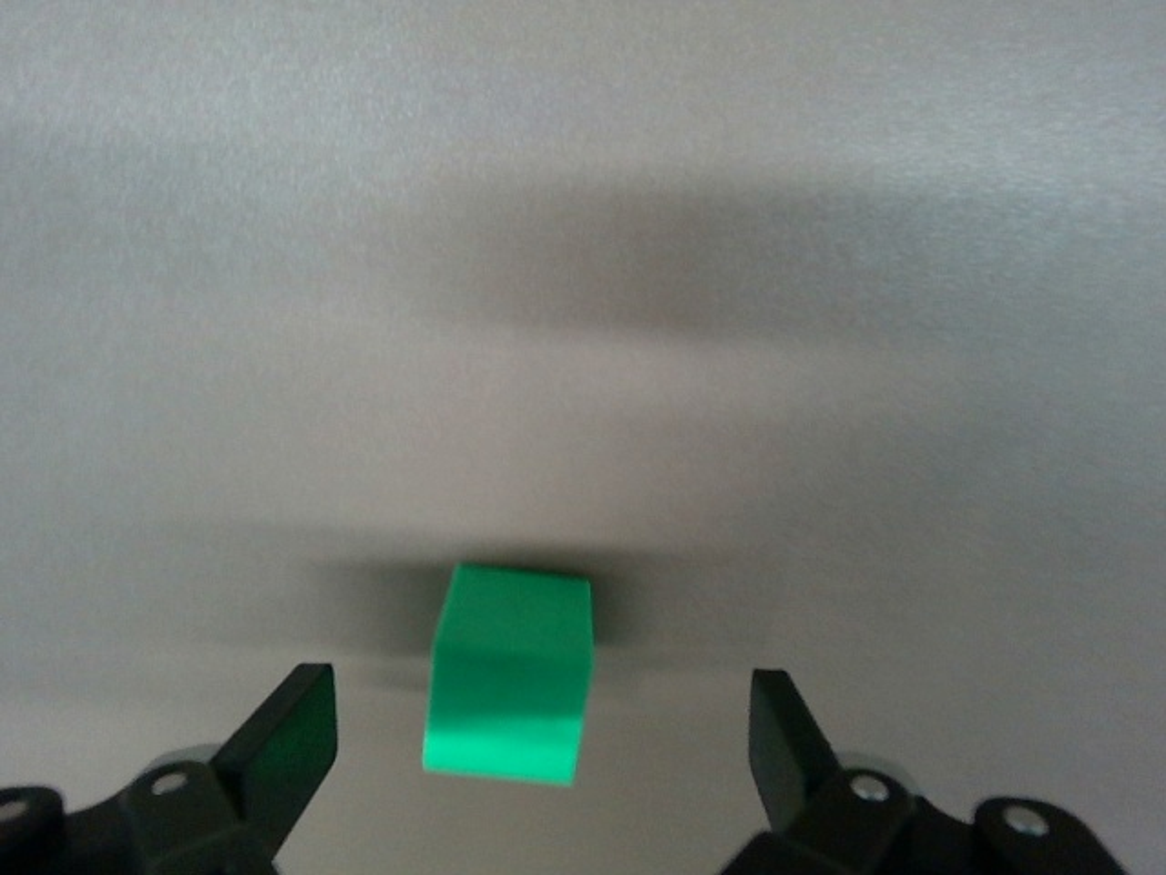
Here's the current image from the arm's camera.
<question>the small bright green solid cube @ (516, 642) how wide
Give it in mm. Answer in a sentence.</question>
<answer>To fit around the small bright green solid cube @ (516, 642), the fingers should spread 34 mm.</answer>
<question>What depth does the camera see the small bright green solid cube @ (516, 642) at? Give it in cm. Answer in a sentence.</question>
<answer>Relative to the camera, the small bright green solid cube @ (516, 642) sits at a depth of 15.6 cm.</answer>
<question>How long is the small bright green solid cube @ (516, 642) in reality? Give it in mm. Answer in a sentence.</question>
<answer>The true length of the small bright green solid cube @ (516, 642), not its pixel size, is 48 mm.</answer>
